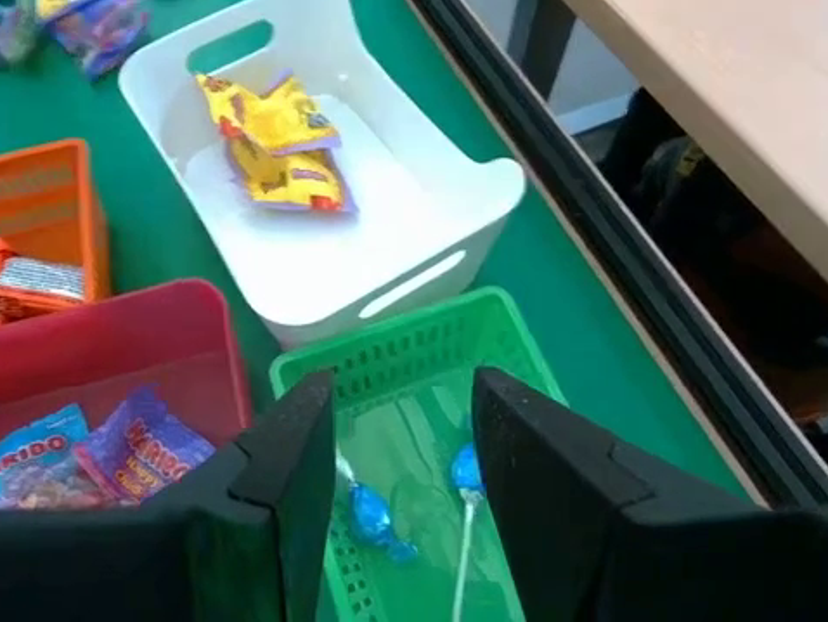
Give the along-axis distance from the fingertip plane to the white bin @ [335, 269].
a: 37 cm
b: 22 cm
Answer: b
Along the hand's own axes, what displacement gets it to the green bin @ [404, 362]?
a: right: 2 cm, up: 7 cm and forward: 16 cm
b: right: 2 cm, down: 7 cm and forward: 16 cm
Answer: b
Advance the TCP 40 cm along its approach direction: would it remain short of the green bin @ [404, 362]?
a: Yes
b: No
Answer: b
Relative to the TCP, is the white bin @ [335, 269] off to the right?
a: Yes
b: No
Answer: b
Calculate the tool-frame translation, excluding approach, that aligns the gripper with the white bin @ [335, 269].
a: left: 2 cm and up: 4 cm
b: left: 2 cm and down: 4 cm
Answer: b
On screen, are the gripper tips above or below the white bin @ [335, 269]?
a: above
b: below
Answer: b
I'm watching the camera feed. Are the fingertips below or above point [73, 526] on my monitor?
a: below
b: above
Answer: b
